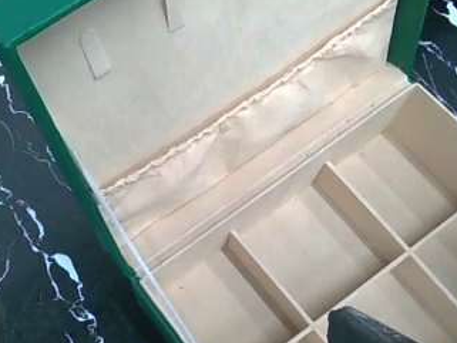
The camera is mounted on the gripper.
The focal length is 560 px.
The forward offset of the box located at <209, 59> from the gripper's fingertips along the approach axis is 16cm.
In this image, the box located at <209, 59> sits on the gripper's right.
